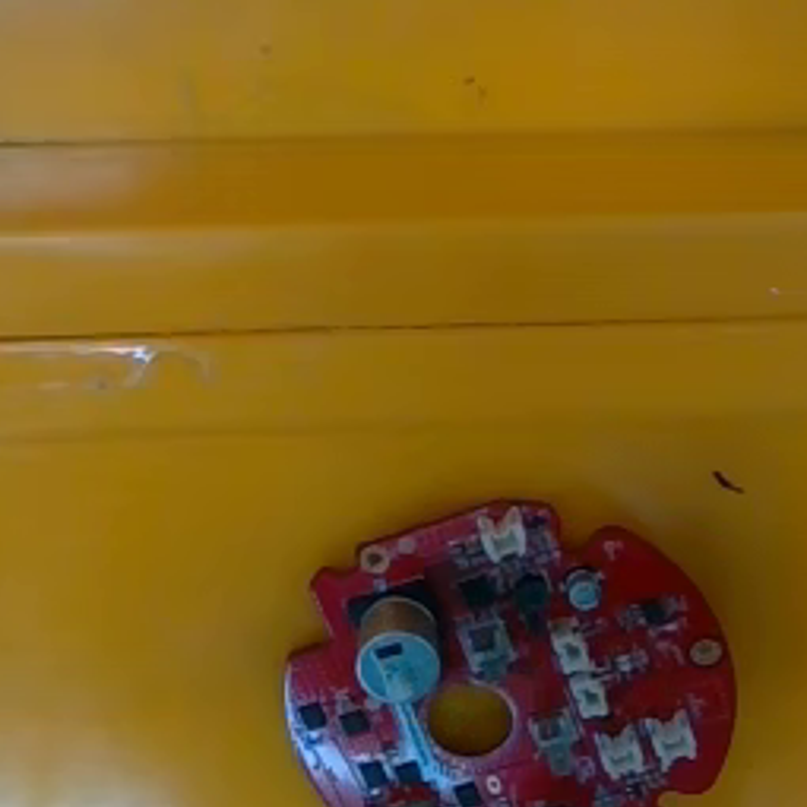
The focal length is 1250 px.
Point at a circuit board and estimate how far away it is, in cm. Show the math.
Position in the image: (457, 691)
Edge pixels: (290, 723), (733, 668)
Span in pixels = sqrt((733 - 290)**2 + (723 - 668)**2) = 446 px
True span ~ 9.2 cm
Distance = focal length * true span / span in pixels = 1250 * 9.2 / 446 = 25.8 cm
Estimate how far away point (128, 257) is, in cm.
17.0
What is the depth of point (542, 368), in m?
0.18
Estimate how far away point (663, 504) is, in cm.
25.4
